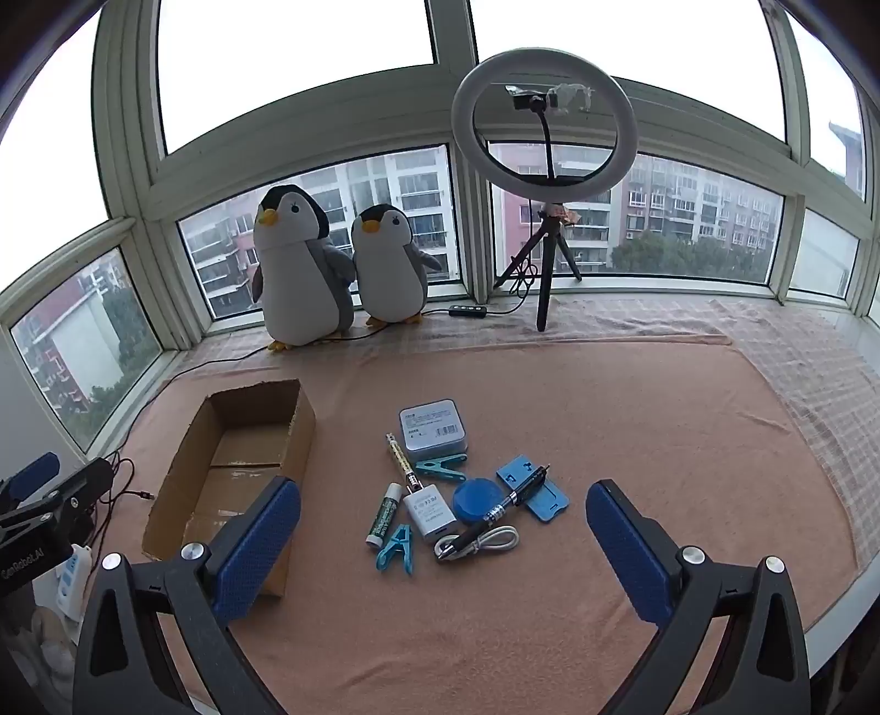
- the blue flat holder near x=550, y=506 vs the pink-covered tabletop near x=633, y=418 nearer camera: blue flat holder
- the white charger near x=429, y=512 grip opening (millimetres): 34
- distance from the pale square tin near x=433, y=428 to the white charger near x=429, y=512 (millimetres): 105
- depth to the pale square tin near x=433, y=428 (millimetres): 377
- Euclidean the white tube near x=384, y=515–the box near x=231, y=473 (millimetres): 228
